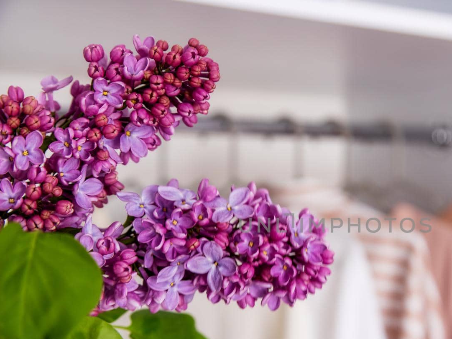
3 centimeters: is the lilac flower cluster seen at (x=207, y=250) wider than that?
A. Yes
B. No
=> A
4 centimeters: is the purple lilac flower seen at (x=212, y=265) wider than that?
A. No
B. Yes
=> A
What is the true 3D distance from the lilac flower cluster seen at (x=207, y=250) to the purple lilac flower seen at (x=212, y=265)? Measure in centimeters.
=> 0.8 centimeters.
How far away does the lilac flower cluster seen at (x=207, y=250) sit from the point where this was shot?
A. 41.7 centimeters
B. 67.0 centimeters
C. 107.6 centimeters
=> A
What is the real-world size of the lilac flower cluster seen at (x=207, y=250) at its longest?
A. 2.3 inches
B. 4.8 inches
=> B
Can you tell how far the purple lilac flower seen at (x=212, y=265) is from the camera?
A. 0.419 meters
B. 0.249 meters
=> A
